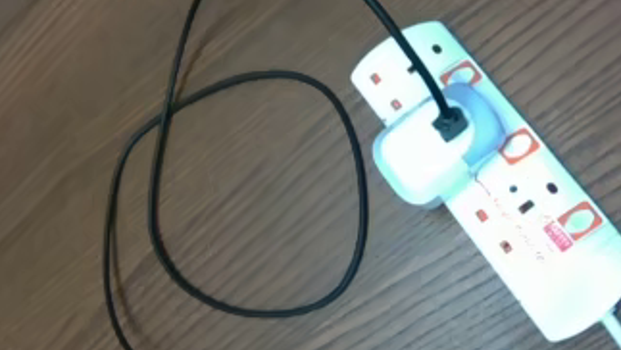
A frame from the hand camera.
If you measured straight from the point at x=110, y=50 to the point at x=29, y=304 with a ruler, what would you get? around 8.5 inches
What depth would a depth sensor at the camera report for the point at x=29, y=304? around 19.9 inches
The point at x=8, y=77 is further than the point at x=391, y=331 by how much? around 6.6 inches
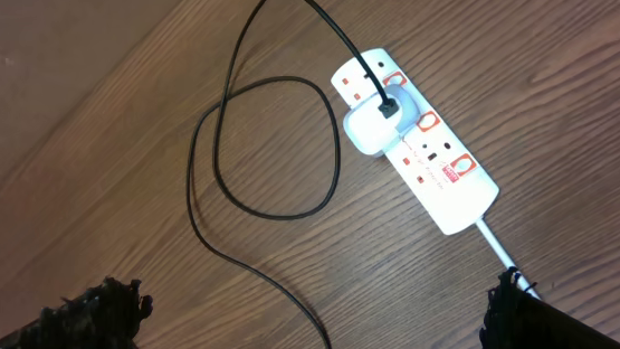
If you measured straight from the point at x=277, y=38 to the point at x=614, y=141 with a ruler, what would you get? around 14.5 inches
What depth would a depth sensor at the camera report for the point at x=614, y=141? around 12.3 inches
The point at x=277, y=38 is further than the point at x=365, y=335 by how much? around 2.7 inches
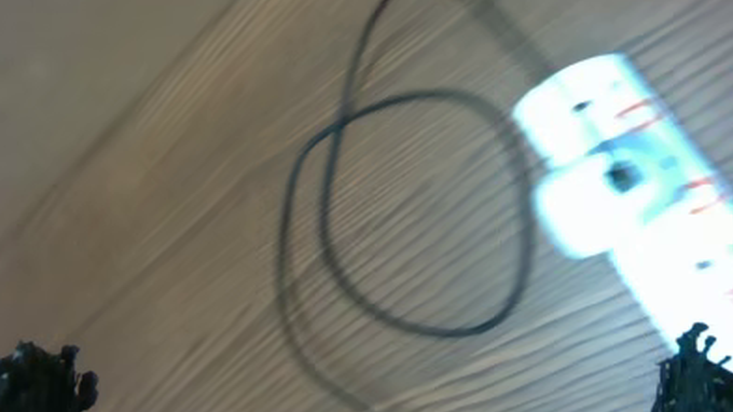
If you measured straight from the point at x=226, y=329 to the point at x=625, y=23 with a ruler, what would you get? around 15.7 inches
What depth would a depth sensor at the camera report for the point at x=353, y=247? around 18.5 inches
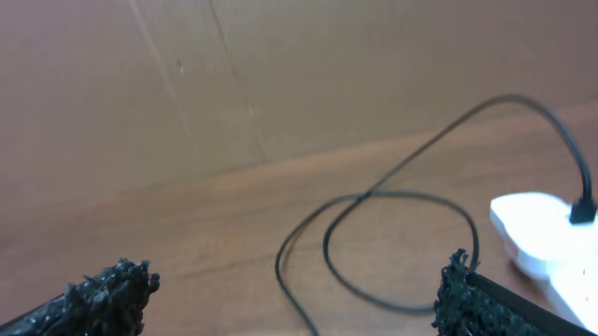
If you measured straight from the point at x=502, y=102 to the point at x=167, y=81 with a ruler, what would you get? around 24.0 inches
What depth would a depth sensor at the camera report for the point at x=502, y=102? around 20.6 inches
